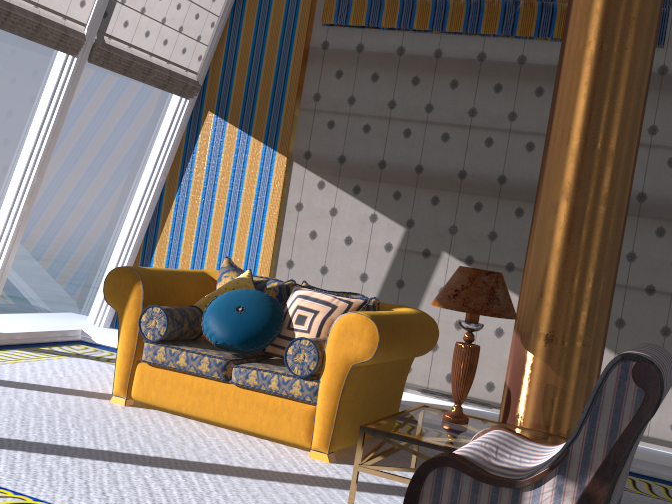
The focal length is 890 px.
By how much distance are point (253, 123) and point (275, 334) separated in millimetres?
2814

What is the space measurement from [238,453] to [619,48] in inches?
114

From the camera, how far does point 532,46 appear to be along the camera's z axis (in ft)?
21.5

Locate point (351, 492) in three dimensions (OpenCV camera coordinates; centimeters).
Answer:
(7, 109, 401)

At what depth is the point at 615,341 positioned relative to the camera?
6213 mm

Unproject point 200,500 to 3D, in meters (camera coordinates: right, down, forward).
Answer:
(-0.57, 1.05, 3.76)

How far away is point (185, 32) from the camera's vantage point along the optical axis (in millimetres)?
7211

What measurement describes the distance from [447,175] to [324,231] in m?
1.10

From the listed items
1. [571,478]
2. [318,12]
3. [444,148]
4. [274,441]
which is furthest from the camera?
[318,12]

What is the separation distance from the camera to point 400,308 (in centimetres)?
545

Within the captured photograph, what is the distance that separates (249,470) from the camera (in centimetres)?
433

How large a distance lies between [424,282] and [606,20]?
8.99ft

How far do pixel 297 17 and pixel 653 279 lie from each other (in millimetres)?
3507

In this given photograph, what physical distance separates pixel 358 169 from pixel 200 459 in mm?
3270

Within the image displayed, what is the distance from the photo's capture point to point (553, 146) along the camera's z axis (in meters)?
4.72

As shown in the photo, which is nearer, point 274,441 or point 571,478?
point 571,478

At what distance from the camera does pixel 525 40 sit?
6.58 m

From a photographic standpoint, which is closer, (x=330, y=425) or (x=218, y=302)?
(x=330, y=425)

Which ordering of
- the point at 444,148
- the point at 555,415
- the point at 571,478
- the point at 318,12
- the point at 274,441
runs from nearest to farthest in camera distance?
the point at 571,478, the point at 555,415, the point at 274,441, the point at 444,148, the point at 318,12

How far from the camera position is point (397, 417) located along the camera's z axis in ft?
32.0

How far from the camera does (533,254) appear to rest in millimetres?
4749

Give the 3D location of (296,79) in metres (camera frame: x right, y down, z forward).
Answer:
(-0.32, -1.41, 7.29)

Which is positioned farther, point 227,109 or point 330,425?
point 227,109
